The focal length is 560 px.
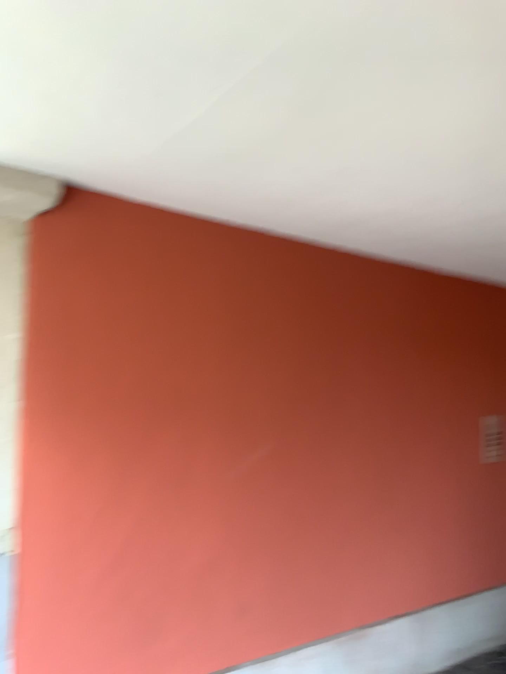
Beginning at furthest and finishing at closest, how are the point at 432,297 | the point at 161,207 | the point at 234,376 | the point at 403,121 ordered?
the point at 432,297, the point at 234,376, the point at 161,207, the point at 403,121

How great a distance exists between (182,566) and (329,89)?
5.71 ft

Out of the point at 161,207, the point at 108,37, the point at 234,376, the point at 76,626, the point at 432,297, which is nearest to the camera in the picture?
the point at 108,37

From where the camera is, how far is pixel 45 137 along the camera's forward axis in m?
1.61

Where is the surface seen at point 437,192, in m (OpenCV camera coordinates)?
(0.64, -0.50, 1.97)

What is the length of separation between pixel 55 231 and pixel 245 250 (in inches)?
31.2

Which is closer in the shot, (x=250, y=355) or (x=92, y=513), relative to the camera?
(x=92, y=513)

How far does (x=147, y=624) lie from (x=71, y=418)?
31.9 inches

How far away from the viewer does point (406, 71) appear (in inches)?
49.3

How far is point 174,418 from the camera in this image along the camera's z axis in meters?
2.18

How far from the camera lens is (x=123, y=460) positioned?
6.74ft

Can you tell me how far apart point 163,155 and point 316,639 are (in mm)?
2117

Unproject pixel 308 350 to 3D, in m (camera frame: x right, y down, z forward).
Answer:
(0.25, 0.07, 2.57)

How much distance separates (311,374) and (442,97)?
4.73 ft

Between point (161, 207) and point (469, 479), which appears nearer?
point (161, 207)

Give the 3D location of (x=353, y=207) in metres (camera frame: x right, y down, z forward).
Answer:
(0.37, -0.48, 2.13)

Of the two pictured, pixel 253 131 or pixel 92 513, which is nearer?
pixel 253 131

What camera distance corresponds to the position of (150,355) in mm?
2139

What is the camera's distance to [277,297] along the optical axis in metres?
2.49

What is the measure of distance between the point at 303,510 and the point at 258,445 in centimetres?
39

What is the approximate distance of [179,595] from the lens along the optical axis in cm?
214

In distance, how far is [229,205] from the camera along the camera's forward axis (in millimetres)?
2156

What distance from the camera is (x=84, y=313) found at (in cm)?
201
